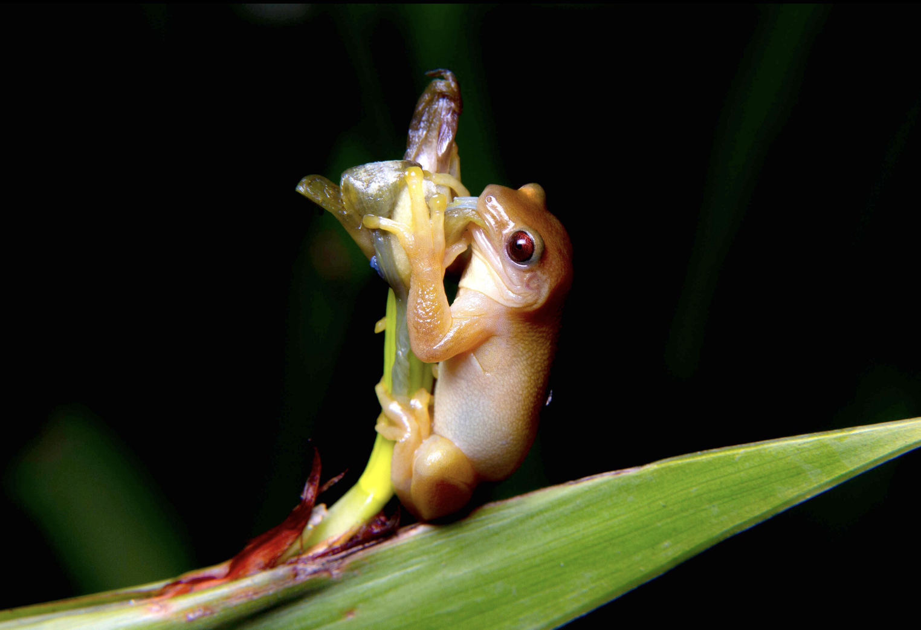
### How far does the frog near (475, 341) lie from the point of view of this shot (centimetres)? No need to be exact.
6 cm

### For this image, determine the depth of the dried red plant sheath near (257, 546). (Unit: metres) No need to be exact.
0.05 m

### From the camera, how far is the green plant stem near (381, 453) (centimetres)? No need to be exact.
6 cm

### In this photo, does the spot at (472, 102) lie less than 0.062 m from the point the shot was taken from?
No

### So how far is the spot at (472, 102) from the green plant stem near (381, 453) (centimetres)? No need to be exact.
5 cm

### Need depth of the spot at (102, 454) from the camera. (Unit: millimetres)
80 mm

